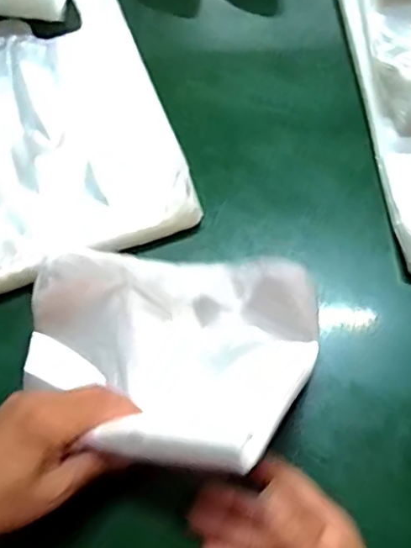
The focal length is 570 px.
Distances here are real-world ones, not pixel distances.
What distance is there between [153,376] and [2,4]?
351 mm

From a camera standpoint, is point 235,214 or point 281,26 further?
point 281,26

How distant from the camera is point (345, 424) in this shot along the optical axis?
1.273 feet

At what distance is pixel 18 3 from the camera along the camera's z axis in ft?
1.705

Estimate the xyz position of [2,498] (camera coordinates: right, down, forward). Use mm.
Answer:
(-109, 123, 313)

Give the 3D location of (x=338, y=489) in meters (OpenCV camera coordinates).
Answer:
(0.091, 0.147, 0.374)

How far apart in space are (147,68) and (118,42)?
0.135 feet

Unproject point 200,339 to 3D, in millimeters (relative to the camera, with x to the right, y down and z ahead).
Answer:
(-2, 48, 408)

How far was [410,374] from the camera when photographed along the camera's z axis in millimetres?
396

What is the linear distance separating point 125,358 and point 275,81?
0.277 metres

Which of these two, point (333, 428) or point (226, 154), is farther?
point (226, 154)

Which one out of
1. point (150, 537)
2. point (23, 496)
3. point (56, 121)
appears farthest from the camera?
point (56, 121)

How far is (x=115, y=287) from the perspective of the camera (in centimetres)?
40.4

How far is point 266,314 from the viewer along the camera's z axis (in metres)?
0.399

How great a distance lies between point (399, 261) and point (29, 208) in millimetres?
291

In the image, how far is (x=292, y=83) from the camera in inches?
20.03

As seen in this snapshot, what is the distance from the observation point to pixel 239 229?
456mm

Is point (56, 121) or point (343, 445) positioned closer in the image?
point (343, 445)

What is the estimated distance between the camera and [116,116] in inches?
19.34

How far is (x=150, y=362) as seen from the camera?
1.329 ft

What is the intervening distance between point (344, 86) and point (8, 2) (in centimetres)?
29.6

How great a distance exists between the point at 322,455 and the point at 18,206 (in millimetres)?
298

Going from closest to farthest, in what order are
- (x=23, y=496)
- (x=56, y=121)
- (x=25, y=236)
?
(x=23, y=496) < (x=25, y=236) < (x=56, y=121)
